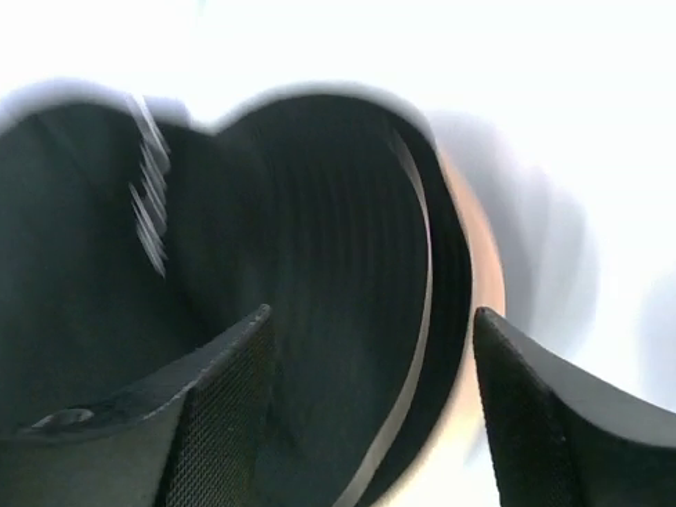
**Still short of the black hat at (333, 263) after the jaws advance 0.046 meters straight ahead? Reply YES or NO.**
YES

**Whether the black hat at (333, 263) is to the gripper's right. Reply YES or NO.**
NO

